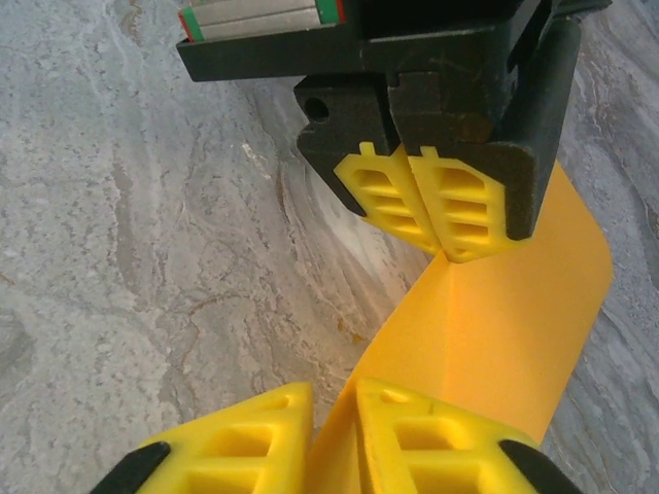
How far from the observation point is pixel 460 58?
0.201ft

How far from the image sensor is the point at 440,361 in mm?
135

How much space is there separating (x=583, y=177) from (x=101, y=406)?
279 millimetres

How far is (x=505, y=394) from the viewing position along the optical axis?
151 mm

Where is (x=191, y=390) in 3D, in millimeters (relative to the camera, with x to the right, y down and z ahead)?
(-42, 43, 120)

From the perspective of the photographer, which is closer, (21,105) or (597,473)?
(21,105)

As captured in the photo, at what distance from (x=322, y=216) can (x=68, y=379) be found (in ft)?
0.328

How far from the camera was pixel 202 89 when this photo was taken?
0.165 meters

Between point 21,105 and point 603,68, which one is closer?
point 21,105

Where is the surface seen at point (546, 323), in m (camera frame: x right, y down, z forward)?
(0.093, 0.033, 0.172)

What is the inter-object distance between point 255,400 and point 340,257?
86 mm

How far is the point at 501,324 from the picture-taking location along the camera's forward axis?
0.156 meters

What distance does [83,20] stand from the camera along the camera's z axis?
156 millimetres

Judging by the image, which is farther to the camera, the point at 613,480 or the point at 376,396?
the point at 613,480

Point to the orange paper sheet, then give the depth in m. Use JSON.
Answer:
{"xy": [505, 340], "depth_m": 0.155}

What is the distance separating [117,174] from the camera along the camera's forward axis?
0.450 ft

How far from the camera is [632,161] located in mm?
287

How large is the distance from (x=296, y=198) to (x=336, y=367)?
0.221 ft
